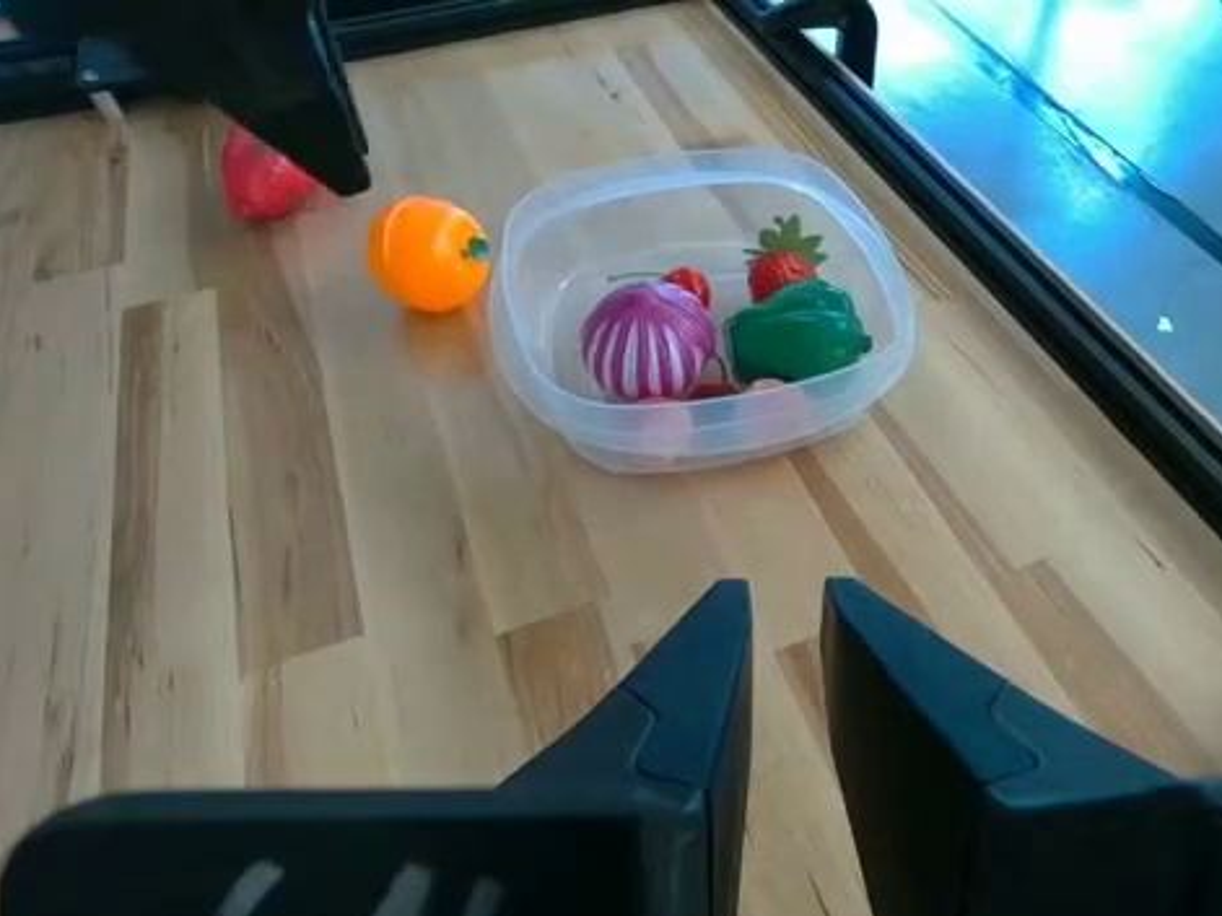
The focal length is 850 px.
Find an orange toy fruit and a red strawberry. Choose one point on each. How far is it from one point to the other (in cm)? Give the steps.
Orange toy fruit: at (426, 247), depth ≈ 38.5 cm
Red strawberry: at (790, 255), depth ≈ 38.2 cm
Gap in the image plane ≈ 16.5 cm
Depth gap = 38.5 − 38.2 = 0.3 cm
Straight-line distance = √(gap in the image plane² + depth gap²) = √(16.5² + 0.3²) = 16.5 cm
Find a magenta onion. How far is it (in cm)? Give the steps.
Location: (652, 333)
Opposite edges: (582, 341), (714, 341)
Size in pixels = 714 − 582 = 132 px
Real size ≈ 5.5 cm
Distance from the camera = focal length × real size / size in pixels = 850 × 5.5 / 132 = 35.4 cm
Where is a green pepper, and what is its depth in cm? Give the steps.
Location: (800, 338)
Opposite edges: (729, 355), (855, 313)
Size in pixels = √((855 − 729)² + (355 − 313)²) = 133 px
Real size ≈ 5.5 cm
Distance from the camera = focal length × real size / size in pixels = 850 × 5.5 / 133 = 35.2 cm
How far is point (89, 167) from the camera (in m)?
0.493
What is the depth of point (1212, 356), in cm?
170.1
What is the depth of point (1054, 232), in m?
1.953
